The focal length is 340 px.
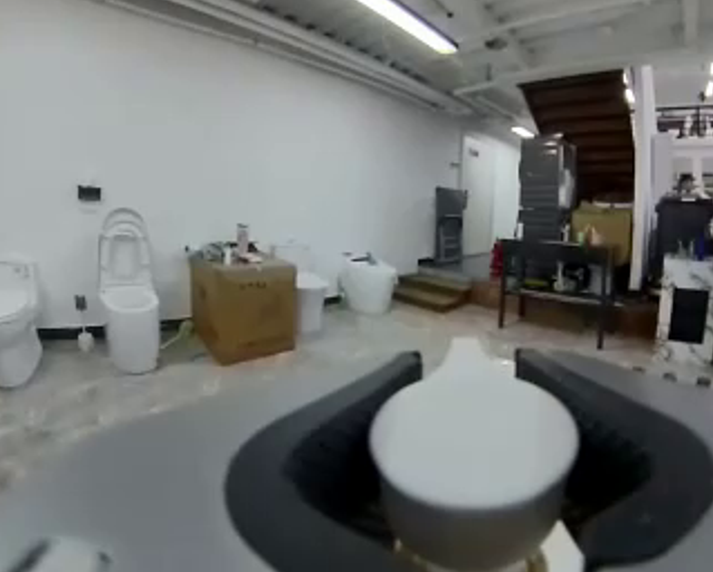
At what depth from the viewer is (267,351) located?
99.11 inches

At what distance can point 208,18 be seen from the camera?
219.3cm

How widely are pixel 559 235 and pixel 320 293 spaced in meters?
2.370

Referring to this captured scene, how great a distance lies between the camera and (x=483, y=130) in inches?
194.30

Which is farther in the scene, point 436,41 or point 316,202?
point 316,202

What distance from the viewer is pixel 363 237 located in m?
3.823

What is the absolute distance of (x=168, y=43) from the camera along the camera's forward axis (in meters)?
2.162

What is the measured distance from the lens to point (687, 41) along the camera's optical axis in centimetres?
134.7

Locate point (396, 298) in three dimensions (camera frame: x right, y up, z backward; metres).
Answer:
(0.451, -0.147, -3.918)

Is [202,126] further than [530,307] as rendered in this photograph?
No

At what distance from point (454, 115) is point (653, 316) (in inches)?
150.78

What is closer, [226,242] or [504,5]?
[504,5]

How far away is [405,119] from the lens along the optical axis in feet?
12.583

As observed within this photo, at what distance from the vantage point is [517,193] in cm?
595.6

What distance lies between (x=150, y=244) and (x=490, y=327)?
293.7cm

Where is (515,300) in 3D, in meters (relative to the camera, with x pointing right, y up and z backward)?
(1.615, -0.209, -3.275)

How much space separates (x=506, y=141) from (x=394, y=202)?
3187 millimetres
